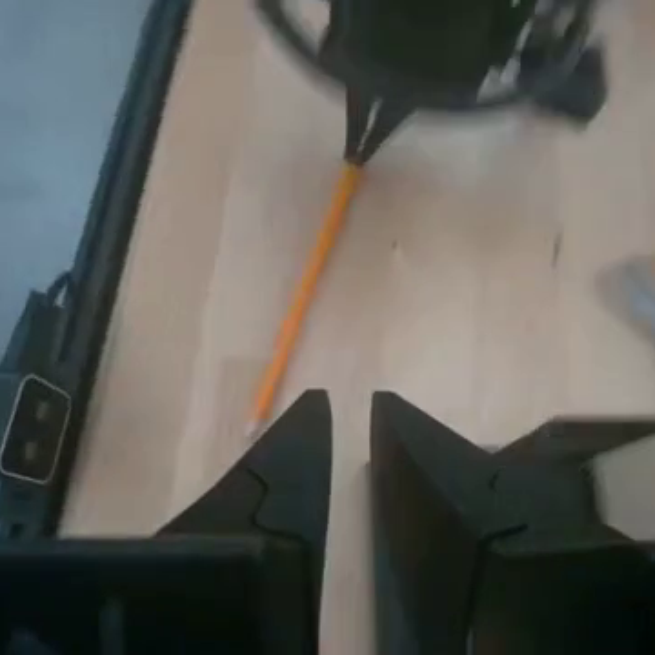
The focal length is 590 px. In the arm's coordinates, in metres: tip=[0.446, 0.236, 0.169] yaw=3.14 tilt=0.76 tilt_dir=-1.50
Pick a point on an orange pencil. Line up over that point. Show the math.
Orange pencil: pixel (352, 171)
Spot straight below the gripper: (354, 516)
Offset right in the image ≈ 0.006 m
Offset up in the image ≈ 0.192 m
Image right, in the arm's axes = (cos(yaw), sin(yaw)) = (cos(3.14), sin(3.14)) = (-1.000, 0.002)
Image up, in the arm's axes = (-sin(yaw), cos(yaw)) = (-0.002, -1.000)
Move = offset right × image right + offset up × image up = 0.006 × (-1.000, 0.002) + 0.192 × (-0.002, -1.000) = (-0.006, -0.192) m
Goal = tip + move = (0.446, 0.236) + (-0.006, -0.192) = (0.440, 0.044) m
Length of the move = √((-0.006)² + (-0.192)²) = 0.192 m
Lined up already (within 0.02 m)? 0.192 ≥ 0.02, so no
